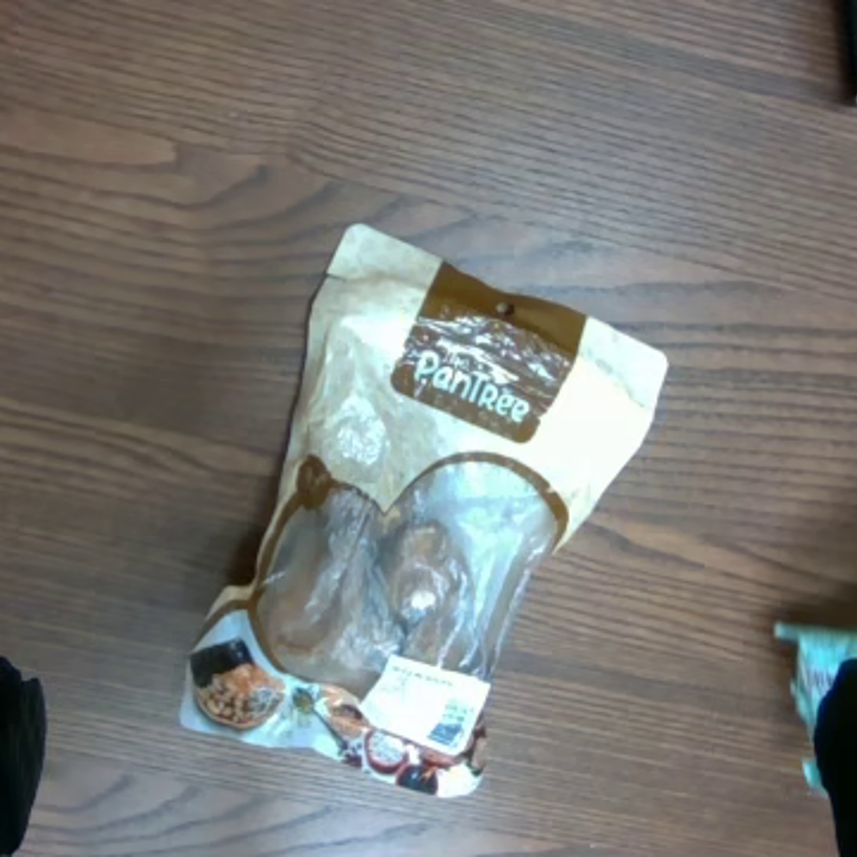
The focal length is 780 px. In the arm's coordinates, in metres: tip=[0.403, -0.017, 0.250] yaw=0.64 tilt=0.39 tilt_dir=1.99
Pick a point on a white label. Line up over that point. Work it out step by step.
White label: pixel (424, 703)
Where the gripper would land: (351, 467)
Offset right in the image: about 0.031 m
Offset up in the image: about -0.100 m
Image right, in the arm's axes = (cos(yaw), sin(yaw)) = (cos(0.64), sin(0.64)) = (0.802, 0.597)
Image up, in the arm's axes = (-sin(yaw), cos(yaw)) = (-0.597, 0.802)
Move = offset right * image right + offset up * image up = 0.031 * (0.802, 0.597) + (-0.100) * (-0.597, 0.802) = (0.085, -0.062) m
Goal = tip + move = (0.403, -0.017) + (0.085, -0.062) = (0.488, -0.079) m
Length of the move = sqrt(0.085^2 + (-0.062)^2) = 0.105 m
Already lined up (within 0.02 m)? 0.105 >= 0.02, so no
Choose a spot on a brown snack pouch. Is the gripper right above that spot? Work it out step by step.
Brown snack pouch: pixel (477, 393)
Where the gripper would land: (351, 467)
Offset right in the image: about 0.053 m
Offset up in the image: about 0.030 m
Image right, in the arm's axes = (cos(yaw), sin(yaw)) = (cos(0.64), sin(0.64)) = (0.802, 0.597)
Image up, in the arm's axes = (-sin(yaw), cos(yaw)) = (-0.597, 0.802)
Move = offset right * image right + offset up * image up = 0.053 * (0.802, 0.597) + 0.030 * (-0.597, 0.802) = (0.025, 0.056) m
Goal = tip + move = (0.403, -0.017) + (0.025, 0.056) = (0.428, 0.039) m
Length of the move = sqrt(0.025^2 + 0.056^2) = 0.061 m
Lined up (within 0.02 m)? 0.061 >= 0.02, so no
